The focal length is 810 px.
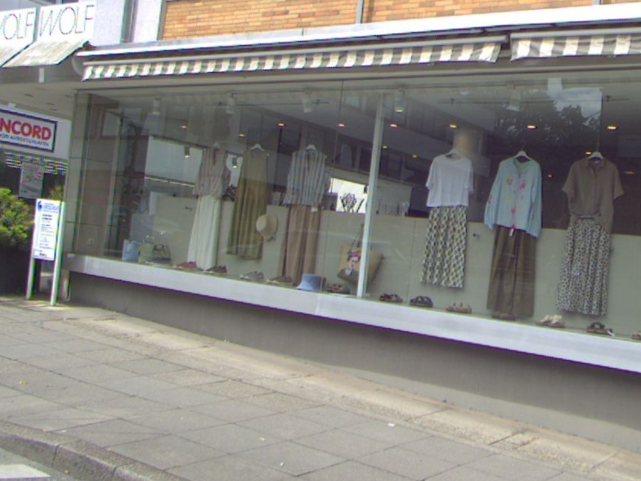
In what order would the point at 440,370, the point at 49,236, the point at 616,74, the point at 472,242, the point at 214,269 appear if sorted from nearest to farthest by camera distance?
the point at 616,74, the point at 440,370, the point at 472,242, the point at 214,269, the point at 49,236

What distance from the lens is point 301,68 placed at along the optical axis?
7454 mm

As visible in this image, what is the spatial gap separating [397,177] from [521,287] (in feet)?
32.4

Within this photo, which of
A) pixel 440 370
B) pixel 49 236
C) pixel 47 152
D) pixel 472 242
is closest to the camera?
pixel 440 370

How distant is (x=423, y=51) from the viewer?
662 centimetres

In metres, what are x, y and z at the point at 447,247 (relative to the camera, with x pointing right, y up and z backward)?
(1.24, -0.06, -7.77)

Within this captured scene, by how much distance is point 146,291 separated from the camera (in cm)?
982

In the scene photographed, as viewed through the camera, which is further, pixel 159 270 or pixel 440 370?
pixel 159 270

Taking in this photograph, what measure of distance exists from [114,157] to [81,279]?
5.27ft

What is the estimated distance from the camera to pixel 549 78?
644 centimetres

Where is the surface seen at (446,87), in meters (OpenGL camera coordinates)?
(1.14, 1.33, -7.20)

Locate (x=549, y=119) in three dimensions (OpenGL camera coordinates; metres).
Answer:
(2.37, 1.21, -8.09)

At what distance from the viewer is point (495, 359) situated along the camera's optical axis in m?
6.59

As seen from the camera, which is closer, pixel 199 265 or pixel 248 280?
pixel 248 280

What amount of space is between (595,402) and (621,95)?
8.26 ft

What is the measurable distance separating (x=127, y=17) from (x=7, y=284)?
4.95 metres

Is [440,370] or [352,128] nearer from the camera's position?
[440,370]

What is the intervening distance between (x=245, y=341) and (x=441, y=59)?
372cm

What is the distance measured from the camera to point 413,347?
723cm

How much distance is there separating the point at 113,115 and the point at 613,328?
7.15m

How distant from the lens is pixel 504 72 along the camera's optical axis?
6522mm

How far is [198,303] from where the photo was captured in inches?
361

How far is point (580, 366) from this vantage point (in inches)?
241
